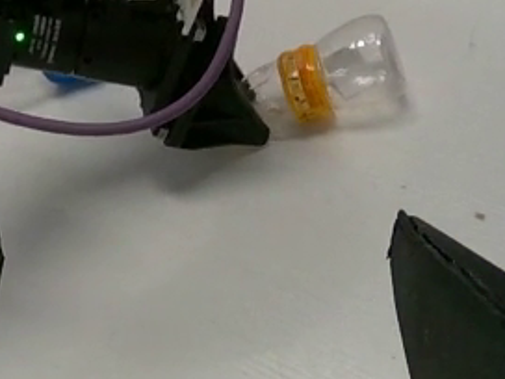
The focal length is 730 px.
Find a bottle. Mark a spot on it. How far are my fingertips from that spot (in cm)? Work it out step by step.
Where the fingertips would meet: at (194, 233), depth: about 14.9 cm
Bottle: at (342, 80), depth: about 53.7 cm
Forward = object depth - fingertip depth = 53.7 - 14.9 = 38.8 cm
Right of the fingertips: about 9.3 cm
Down from the fingertips: about -6.9 cm
Distance = sqrt(forward^2 + right^2 + down^2) = sqrt(38.8^2 + 9.3^2 + (-6.9)^2) = 40.5 cm
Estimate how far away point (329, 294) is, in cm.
47.0
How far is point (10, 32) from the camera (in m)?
0.424
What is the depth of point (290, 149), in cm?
55.5
